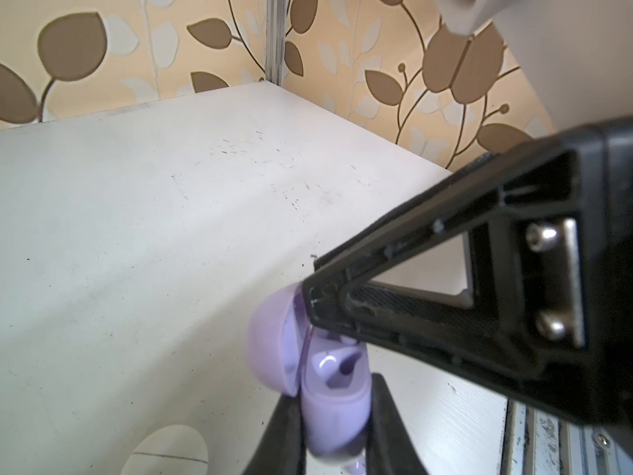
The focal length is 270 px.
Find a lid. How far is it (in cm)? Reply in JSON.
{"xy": [277, 325], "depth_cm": 8.0}
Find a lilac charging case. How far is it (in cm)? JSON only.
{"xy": [301, 359], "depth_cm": 8.4}
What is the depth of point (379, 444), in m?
0.067
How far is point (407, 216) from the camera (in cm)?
7.8
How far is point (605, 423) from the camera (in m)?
0.061
